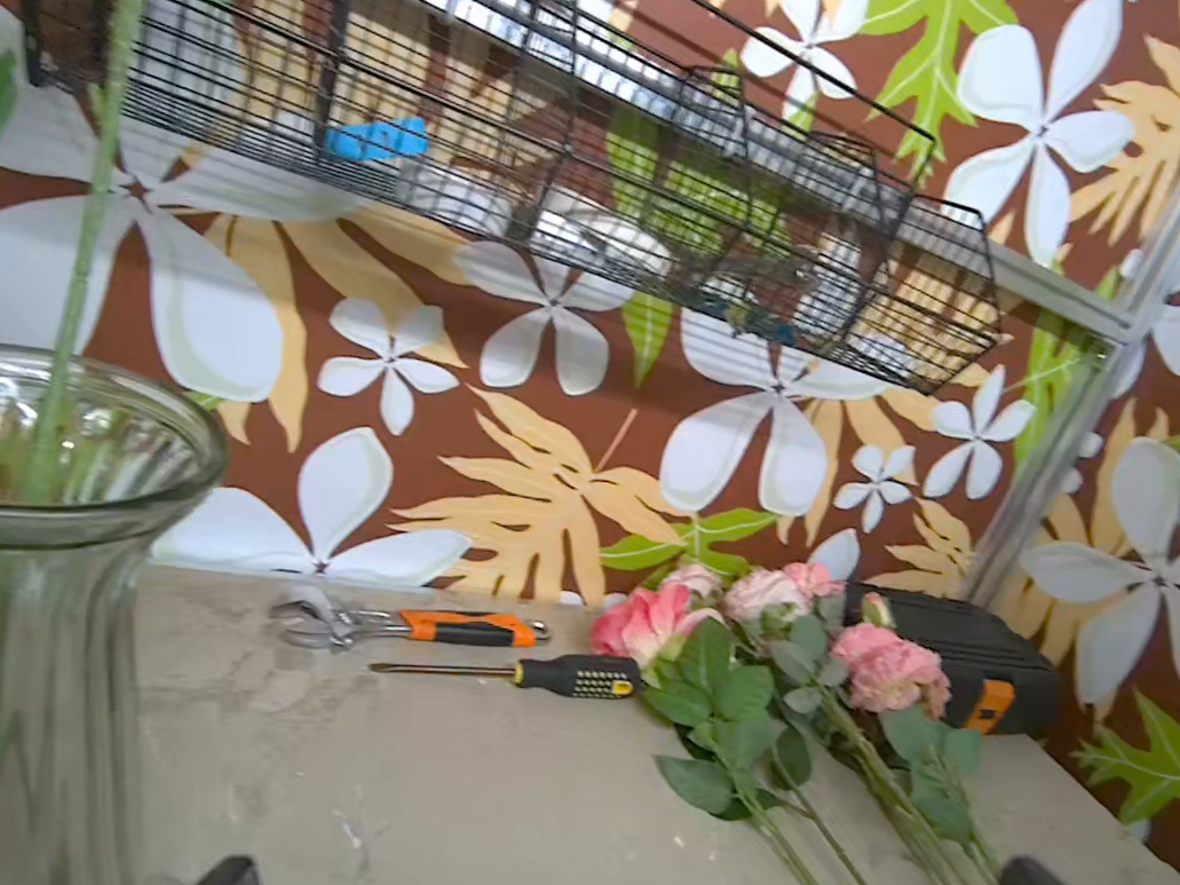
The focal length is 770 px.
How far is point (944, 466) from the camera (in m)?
0.832
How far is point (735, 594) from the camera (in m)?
0.656
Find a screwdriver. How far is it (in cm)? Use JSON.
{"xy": [577, 674], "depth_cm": 54.7}
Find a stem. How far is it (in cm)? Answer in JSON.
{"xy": [813, 813], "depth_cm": 52.7}
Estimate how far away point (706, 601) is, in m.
0.666
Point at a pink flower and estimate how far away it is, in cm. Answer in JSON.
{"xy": [897, 674], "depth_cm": 59.5}
